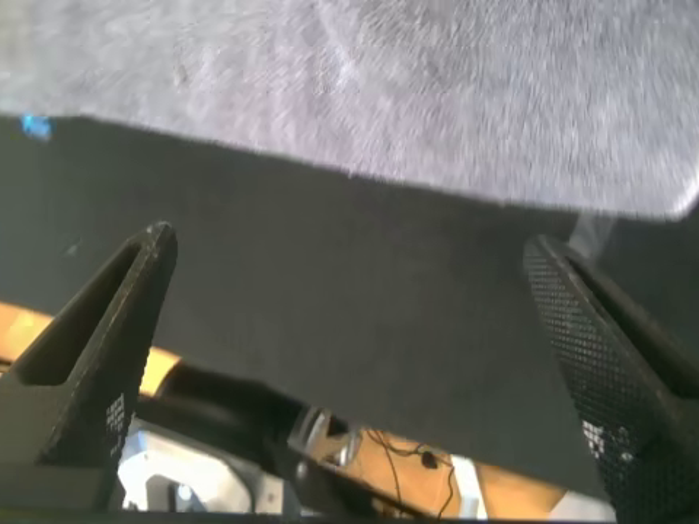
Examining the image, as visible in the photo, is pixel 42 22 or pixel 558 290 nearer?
pixel 558 290

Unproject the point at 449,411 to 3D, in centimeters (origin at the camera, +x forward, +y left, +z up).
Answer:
(29.4, -6.0, -9.2)

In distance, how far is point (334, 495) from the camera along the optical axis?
0.386 meters

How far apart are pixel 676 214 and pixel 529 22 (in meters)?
0.088

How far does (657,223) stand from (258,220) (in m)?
0.189

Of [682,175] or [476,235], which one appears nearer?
[682,175]

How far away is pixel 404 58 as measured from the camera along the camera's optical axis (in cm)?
19.3

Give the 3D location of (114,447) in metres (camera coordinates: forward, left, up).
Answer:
(0.087, 0.046, -0.036)

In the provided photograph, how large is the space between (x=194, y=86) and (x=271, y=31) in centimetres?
4.7

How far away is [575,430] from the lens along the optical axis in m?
0.272

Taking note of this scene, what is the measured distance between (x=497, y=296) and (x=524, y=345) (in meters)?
0.033

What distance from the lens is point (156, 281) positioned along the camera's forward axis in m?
0.109

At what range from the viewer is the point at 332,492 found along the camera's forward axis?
15.29 inches

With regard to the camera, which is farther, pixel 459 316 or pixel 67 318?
pixel 459 316

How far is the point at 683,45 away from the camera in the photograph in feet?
0.547

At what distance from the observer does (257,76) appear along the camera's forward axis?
202mm

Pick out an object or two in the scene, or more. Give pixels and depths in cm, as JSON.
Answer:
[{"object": "grey towel", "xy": [357, 88], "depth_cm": 20.1}]

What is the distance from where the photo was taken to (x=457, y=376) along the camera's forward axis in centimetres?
27.8
